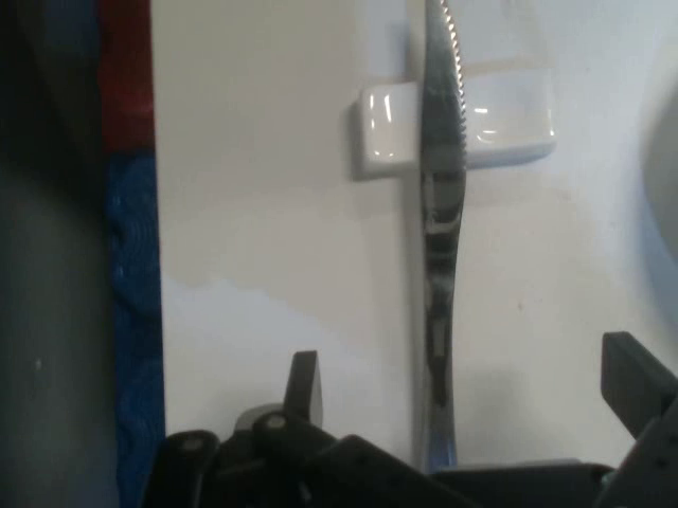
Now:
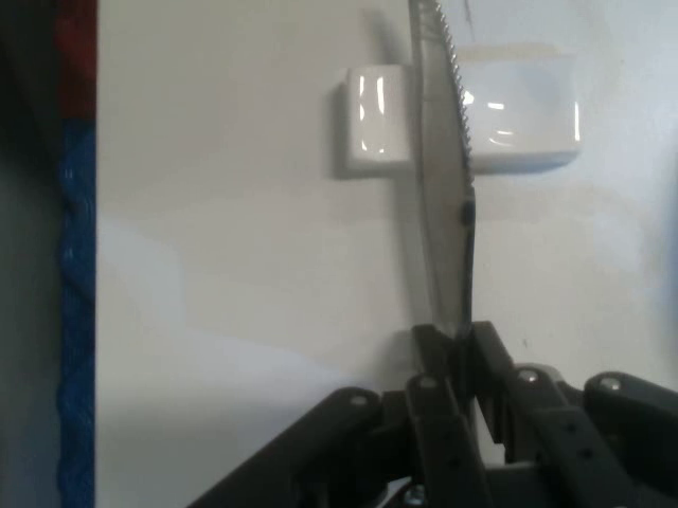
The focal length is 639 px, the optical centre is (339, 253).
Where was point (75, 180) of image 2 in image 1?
[123, 206]
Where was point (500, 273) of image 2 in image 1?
[495, 250]
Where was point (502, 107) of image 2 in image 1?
[486, 111]
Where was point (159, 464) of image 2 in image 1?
[219, 423]
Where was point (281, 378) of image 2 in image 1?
[317, 347]
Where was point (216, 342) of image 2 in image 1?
[262, 320]
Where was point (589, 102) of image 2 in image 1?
[561, 105]
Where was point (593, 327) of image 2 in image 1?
[576, 291]
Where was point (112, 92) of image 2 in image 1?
[168, 121]
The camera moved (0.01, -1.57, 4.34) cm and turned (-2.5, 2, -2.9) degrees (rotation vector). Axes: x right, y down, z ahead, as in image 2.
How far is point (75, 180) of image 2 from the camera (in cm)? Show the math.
Match in image 1: (123, 206)
Lens distortion: small
Without the rotation = (123, 206) rotated by (2.5, -2, 2.9) degrees = (100, 165)
Disparity in x = 100 − 75 = 25 px
Pixels from centre = 100 − 339 = -239 px
Depth = (focal length × move right − pixels from centre × move ahead) ÷ disparity = (639 × 0.01 − (-239) × 4.34) ÷ 25 = (6.39 − (-1037.26)) ÷ 25 = 1043.65 ÷ 25 = 41.7 cm
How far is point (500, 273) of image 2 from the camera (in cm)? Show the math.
Match in image 1: (495, 250)
Lens distortion: small
Without the rotation = (495, 250) rotated by (2.5, -2, 2.9) degrees = (472, 230)
Disparity in y = 230 − 273 = -43 px
Pixels from centre = 230 − 253 = -23 px
Depth = (focal length × move down − pixels from centre × move ahead) ÷ disparity = (639 × (-1.57) − (-23) × 4.34) ÷ (-43) = (-1003.23 − (-99.82)) ÷ (-43) = -903.41 ÷ (-43) = 21.0 cm
